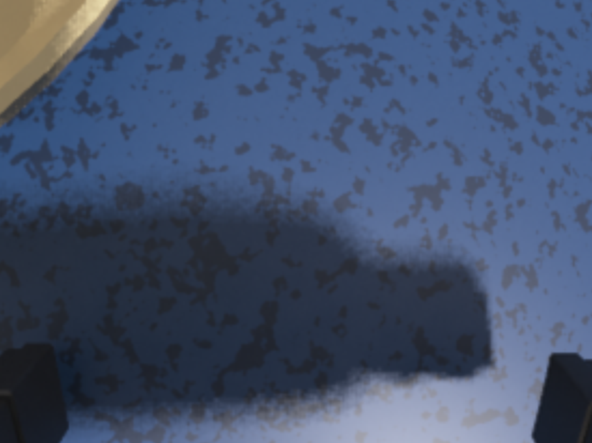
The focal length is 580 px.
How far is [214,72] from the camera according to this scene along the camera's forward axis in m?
0.114

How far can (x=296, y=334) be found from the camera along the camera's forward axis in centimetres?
11.1

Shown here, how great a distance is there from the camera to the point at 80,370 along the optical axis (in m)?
0.104

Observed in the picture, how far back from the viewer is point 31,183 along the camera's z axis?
0.106 metres

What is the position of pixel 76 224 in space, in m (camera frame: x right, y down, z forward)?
(-0.042, 0.000, 0.107)

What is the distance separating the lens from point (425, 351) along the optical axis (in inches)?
4.50

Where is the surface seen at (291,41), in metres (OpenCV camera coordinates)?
(-0.001, -0.038, 0.117)

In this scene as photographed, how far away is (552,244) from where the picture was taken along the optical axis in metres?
0.121

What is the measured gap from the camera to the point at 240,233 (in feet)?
0.365

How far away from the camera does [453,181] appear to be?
119 mm

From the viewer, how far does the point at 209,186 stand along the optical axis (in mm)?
111
